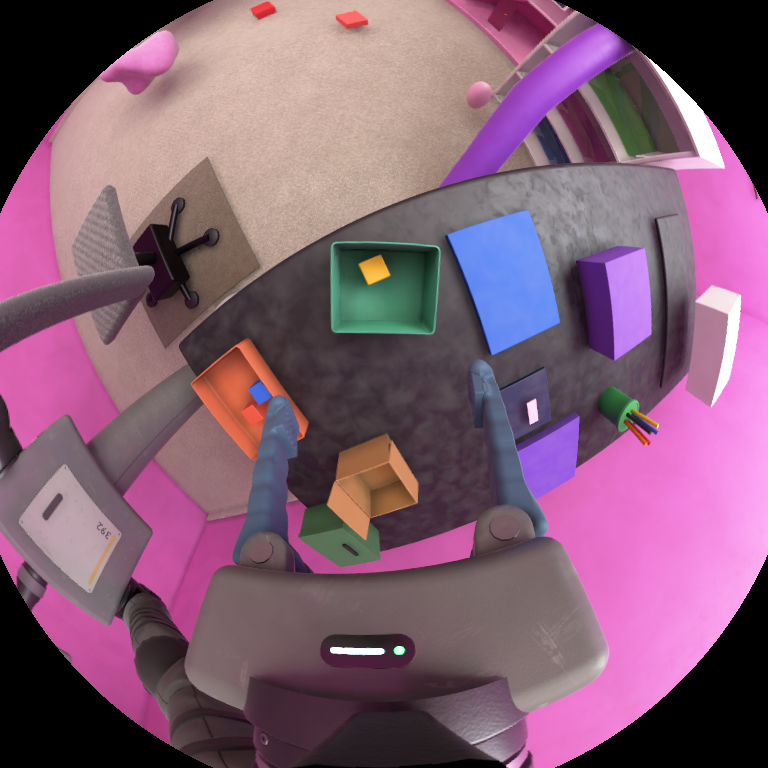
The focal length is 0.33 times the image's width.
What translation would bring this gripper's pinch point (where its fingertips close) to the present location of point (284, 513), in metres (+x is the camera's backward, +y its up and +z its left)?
(0.078, -0.050, 0.042)

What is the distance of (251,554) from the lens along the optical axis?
0.201 ft

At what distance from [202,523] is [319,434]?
2.323 m

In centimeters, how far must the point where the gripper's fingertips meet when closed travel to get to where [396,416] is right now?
35.3

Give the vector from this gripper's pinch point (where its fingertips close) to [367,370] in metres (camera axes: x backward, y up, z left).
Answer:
(-0.300, 0.035, 0.028)

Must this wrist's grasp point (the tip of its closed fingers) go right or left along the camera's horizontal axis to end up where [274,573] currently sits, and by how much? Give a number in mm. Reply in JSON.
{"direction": "left", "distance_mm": 25}

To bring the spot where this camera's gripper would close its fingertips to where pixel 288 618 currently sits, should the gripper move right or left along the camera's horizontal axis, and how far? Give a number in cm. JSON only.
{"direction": "left", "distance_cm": 1.8}

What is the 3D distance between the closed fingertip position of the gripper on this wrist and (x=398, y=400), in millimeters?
333

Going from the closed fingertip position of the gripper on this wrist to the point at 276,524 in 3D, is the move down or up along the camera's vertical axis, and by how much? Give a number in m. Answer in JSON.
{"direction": "down", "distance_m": 0.047}

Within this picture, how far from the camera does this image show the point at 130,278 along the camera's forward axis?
405 mm

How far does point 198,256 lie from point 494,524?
1.520m

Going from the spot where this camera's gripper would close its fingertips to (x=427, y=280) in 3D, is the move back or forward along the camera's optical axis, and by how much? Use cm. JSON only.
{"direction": "forward", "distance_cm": 20.8}

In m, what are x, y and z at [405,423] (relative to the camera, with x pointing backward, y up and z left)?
(-0.532, -0.084, -0.046)

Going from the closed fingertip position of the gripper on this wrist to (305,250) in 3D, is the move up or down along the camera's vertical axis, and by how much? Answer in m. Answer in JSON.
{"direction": "up", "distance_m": 0.237}

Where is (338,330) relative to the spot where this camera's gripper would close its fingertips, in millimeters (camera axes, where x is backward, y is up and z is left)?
(-180, 86, 62)

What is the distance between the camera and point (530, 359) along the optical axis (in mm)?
484

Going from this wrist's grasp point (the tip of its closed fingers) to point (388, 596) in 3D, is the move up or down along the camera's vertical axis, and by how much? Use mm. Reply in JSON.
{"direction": "down", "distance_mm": 37}

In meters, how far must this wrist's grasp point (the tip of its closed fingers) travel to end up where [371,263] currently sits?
0.264

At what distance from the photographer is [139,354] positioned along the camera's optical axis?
1151 mm

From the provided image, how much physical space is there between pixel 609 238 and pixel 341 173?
1094mm
